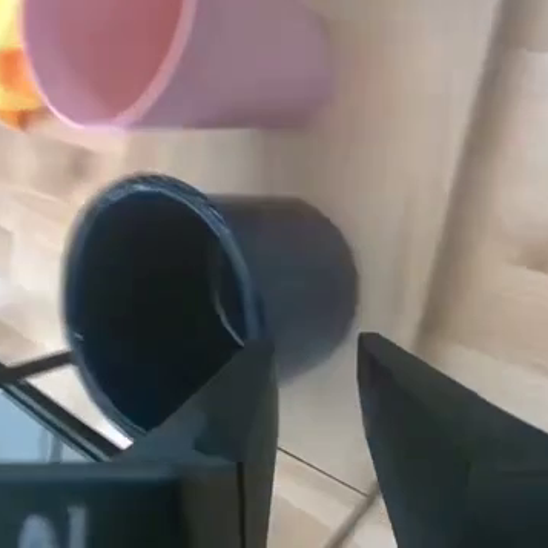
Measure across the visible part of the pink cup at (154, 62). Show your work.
Physical size ≈ 12.1 cm
Endpoints: (31, 62), (327, 62)
Size in the image = 327 - 31 = 296 px
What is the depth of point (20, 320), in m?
0.477
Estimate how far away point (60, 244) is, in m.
0.429
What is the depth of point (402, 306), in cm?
22.7
